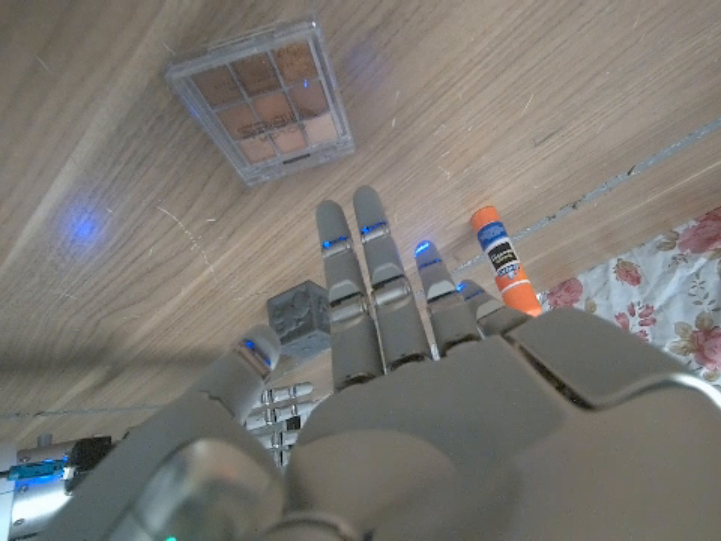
[request] Point column 669, row 113 closer than point column 555, row 196?
[reply] Yep.
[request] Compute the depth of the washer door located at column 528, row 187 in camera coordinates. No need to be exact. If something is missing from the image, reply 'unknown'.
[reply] unknown
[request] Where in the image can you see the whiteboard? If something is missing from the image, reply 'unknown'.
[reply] unknown
